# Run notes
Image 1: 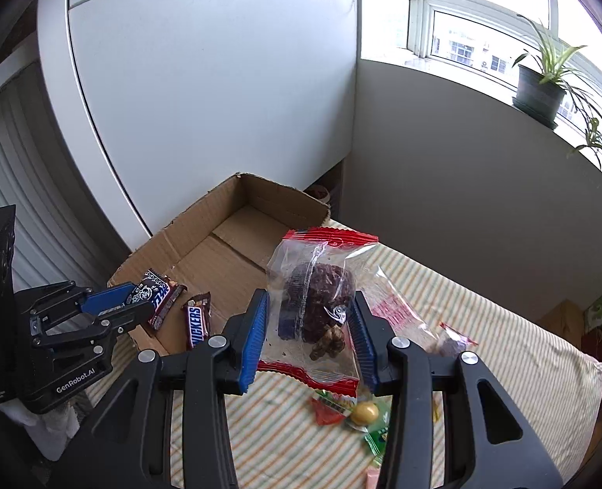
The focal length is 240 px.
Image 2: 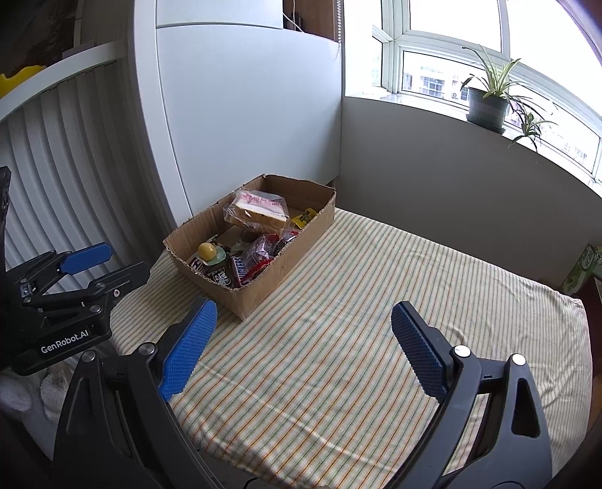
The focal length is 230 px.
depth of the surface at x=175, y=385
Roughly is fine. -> 6 cm
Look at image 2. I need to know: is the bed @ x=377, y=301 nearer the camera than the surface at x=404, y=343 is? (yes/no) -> no
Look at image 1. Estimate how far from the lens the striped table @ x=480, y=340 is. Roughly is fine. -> 22 cm
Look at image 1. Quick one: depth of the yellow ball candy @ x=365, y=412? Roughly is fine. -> 18 cm
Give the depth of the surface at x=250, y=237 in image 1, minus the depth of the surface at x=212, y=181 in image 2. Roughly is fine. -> -8 cm
